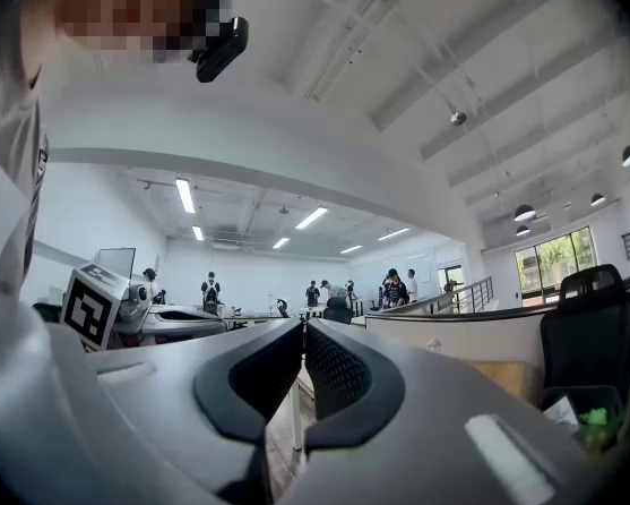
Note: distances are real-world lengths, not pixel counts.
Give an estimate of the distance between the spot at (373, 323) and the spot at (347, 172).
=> 155 cm
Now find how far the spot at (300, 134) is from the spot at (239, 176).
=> 79 cm
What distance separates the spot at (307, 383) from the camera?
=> 84 cm
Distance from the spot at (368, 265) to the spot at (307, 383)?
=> 598 cm
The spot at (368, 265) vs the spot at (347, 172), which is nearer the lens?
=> the spot at (347, 172)
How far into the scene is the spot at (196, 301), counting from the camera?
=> 507 cm
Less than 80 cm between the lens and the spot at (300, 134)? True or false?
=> false
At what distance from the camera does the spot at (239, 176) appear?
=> 124 cm
